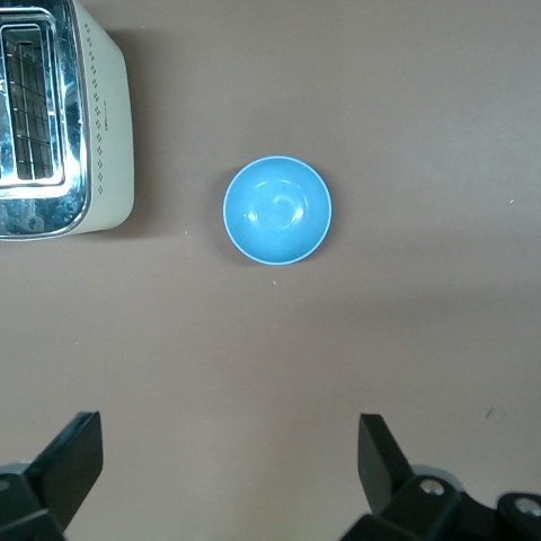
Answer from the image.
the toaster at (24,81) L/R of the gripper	Left
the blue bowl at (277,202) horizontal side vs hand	Right
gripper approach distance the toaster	12 in
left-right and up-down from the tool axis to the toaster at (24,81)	Left: 9 in; up: 9 in
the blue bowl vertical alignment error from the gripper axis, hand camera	Up: 5 in
